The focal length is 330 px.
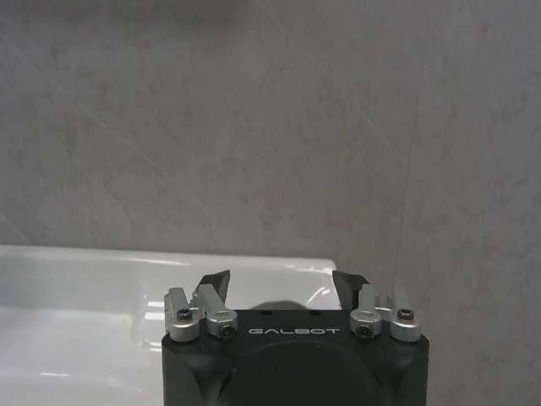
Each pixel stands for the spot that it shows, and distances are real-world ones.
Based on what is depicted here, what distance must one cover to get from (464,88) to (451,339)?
1.132ft

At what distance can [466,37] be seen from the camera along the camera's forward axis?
1.161 feet

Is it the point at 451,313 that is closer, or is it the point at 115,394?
the point at 115,394

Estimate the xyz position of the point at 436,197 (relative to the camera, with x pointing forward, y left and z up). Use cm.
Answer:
(40.7, -21.1, 0.9)

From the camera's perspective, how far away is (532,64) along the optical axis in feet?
1.195

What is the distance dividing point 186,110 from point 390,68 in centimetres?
23.2

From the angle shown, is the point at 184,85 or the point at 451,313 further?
the point at 451,313

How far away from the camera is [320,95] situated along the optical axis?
369mm

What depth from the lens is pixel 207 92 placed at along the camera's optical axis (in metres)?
0.368

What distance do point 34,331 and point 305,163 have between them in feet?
1.186

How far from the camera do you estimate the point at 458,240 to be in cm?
42.5

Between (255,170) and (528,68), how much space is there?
12.84 inches

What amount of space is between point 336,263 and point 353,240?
0.122ft

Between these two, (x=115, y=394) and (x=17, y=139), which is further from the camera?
(x=17, y=139)

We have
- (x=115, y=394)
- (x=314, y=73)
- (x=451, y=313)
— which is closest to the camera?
(x=115, y=394)

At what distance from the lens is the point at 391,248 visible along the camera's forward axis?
0.422 m

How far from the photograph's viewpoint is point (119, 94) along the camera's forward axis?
36.8cm

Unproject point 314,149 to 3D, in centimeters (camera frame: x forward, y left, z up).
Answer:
(38.6, -5.7, 6.5)

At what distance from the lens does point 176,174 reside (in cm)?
39.4

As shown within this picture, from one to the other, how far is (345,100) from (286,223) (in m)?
0.161

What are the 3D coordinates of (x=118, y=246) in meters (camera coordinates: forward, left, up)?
(0.417, 0.187, -0.053)

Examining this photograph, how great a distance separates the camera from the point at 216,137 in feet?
1.253

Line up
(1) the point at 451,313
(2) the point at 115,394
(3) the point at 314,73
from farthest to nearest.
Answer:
(1) the point at 451,313, (3) the point at 314,73, (2) the point at 115,394
